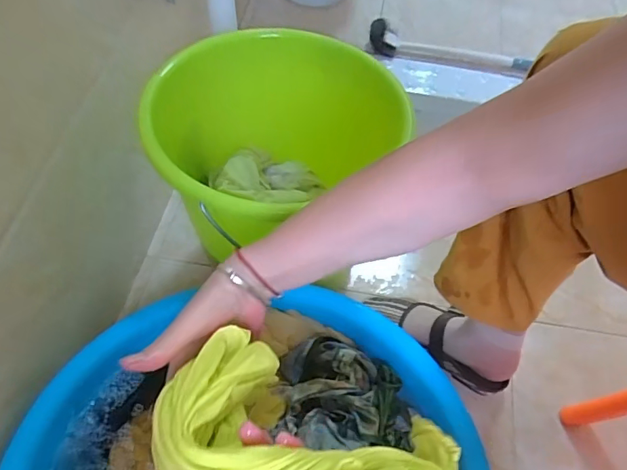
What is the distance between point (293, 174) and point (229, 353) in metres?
0.456

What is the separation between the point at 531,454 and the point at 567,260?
32.0 cm

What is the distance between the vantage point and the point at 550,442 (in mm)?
655

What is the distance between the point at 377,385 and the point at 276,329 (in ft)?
0.450

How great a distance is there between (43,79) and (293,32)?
29.9cm

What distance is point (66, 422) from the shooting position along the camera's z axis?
519 millimetres

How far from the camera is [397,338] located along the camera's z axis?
565 mm

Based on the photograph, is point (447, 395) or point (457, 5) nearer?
point (447, 395)

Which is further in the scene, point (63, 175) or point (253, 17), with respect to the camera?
point (253, 17)

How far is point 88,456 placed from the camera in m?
0.507

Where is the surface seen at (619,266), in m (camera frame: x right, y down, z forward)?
(0.273, 0.029, 0.417)

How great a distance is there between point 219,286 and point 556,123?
27.1 centimetres

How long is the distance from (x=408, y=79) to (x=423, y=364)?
2.535ft

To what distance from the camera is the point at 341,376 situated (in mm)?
541

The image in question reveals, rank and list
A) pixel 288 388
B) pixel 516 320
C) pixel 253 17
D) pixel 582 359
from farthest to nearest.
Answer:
1. pixel 253 17
2. pixel 582 359
3. pixel 516 320
4. pixel 288 388

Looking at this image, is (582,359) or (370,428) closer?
(370,428)

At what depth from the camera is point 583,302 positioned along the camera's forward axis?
0.788 meters

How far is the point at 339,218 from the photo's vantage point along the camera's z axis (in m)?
0.382

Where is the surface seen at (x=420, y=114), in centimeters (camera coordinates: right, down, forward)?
(25.5, -28.0, 117.1)

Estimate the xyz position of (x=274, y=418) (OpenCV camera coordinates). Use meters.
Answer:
(-0.035, 0.165, 0.414)

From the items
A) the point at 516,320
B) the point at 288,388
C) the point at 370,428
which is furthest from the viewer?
the point at 516,320

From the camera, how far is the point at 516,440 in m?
0.642

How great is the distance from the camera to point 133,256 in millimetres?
785
